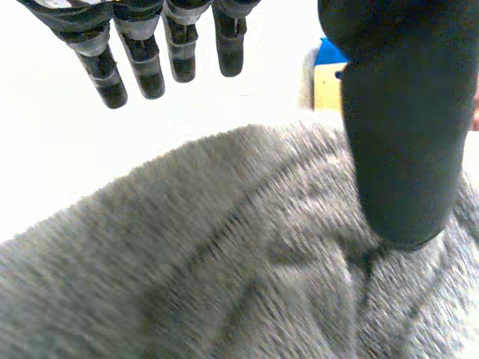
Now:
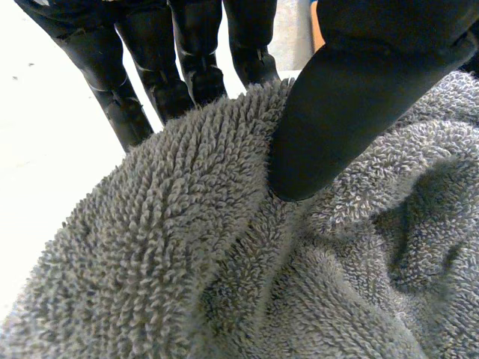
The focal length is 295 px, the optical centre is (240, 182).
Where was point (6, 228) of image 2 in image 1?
out of view
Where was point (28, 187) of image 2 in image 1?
out of view
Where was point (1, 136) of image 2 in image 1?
out of view
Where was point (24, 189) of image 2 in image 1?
out of view
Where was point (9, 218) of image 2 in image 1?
out of view
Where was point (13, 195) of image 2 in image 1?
out of view
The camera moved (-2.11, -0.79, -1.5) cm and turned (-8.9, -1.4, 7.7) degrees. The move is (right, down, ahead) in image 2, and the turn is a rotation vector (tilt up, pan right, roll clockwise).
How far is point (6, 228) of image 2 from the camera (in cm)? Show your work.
In image 1: out of view, so can't triangulate
Depth by eye ≈ 34.8 cm
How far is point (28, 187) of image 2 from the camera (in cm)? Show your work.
In image 1: out of view, so can't triangulate
Depth by eye ≈ 45.6 cm
